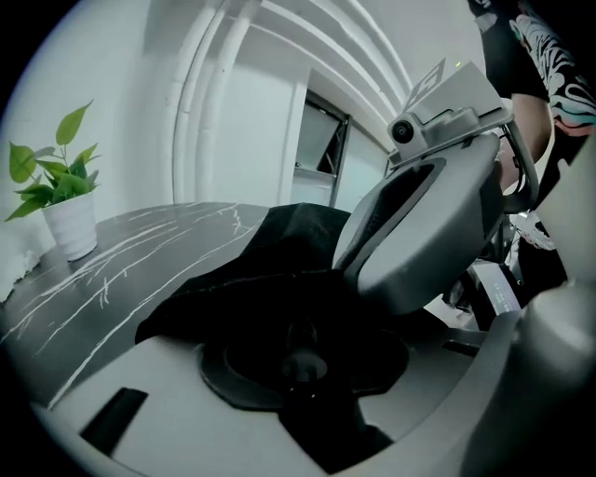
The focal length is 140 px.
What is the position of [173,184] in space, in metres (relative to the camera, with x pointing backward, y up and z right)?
(-0.477, 0.237, -0.559)

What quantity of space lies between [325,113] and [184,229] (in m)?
1.754

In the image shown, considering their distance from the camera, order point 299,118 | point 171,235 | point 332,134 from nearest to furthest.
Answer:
point 171,235 → point 299,118 → point 332,134

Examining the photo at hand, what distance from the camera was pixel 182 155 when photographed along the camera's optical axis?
0.450 meters

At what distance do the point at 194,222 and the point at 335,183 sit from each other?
1.764m

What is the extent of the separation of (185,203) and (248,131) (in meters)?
0.606

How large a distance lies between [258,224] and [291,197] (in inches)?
48.49

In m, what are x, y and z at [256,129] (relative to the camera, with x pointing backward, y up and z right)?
(-0.728, 0.675, -0.271)

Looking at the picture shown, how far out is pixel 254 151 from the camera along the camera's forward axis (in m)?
0.785

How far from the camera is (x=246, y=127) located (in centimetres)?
68.2

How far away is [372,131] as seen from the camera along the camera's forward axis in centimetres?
171.2

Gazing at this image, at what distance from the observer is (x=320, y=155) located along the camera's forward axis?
1.717 meters

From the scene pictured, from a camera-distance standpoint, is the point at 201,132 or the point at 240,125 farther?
the point at 240,125

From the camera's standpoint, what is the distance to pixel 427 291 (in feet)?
0.131

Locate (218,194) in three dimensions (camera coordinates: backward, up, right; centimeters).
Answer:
(-74.2, 26.1, -48.2)

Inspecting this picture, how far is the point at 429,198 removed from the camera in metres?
0.046

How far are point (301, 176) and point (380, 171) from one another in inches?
74.65

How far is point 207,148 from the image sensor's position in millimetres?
499

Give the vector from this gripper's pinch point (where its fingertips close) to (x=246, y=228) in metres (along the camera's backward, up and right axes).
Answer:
(-0.182, 0.074, -0.124)

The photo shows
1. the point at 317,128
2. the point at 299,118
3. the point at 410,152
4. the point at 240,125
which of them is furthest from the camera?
the point at 317,128

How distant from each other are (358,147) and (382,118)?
545 mm

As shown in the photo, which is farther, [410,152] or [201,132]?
[201,132]

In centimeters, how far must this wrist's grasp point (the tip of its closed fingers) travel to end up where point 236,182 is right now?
88.6

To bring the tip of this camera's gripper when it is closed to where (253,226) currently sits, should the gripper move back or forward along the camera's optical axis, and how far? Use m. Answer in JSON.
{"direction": "forward", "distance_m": 0.198}

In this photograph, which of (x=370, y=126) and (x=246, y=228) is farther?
(x=370, y=126)

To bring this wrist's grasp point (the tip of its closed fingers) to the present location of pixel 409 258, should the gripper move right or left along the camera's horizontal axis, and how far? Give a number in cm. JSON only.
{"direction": "right", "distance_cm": 2.6}

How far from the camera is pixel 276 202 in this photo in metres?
1.058
